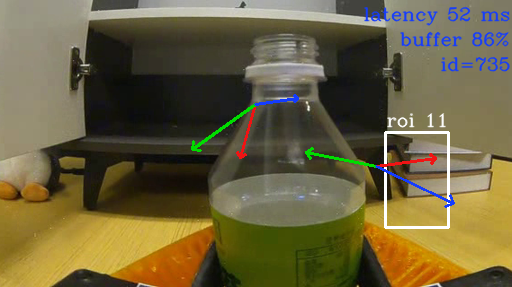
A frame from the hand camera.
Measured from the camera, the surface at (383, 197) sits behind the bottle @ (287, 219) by 355 mm.
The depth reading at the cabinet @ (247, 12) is 346 mm.
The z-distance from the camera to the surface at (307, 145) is 104 mm.
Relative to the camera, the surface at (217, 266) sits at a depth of 124 mm.
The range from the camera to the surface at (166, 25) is 383 mm.
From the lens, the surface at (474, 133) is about 239 mm away.
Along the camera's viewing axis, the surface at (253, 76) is 109 mm out.
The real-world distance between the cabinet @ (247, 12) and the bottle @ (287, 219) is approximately 338 mm.
